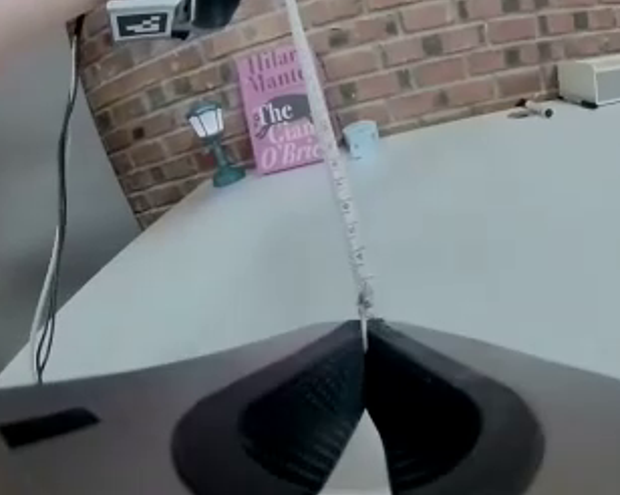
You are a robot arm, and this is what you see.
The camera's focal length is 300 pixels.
In terms of distance to the camera, between the surface at x=468, y=111 and the surface at x=546, y=170 the larger belongs to the surface at x=468, y=111.
Relative to the camera, the surface at x=445, y=246 sits at a depth of 252mm.
The distance from the camera to the surface at x=558, y=149 is 305mm.
The distance between the lens and the surface at x=391, y=55 is 512mm.
Measured from the camera, the surface at x=290, y=310 is 257mm away.
